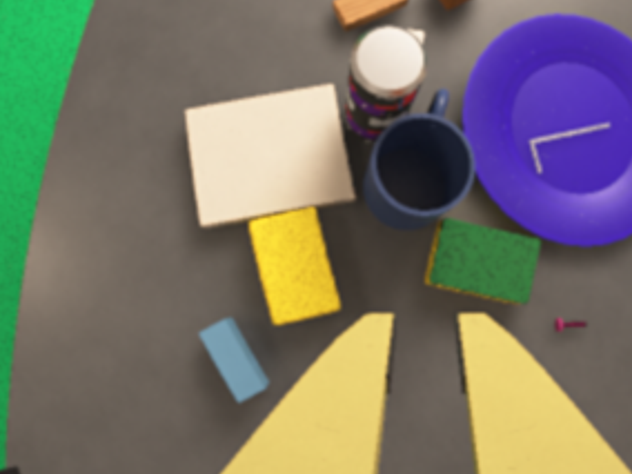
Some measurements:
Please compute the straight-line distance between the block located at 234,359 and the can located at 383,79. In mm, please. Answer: 245 millimeters
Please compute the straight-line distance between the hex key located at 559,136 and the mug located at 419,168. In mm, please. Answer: 135 millimeters
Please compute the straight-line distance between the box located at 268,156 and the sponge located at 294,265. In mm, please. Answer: 94 millimeters
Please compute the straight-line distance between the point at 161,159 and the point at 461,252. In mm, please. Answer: 272 millimeters
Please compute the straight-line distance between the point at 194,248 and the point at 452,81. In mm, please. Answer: 275 millimeters
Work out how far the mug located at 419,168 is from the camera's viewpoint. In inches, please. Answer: 20.0 inches
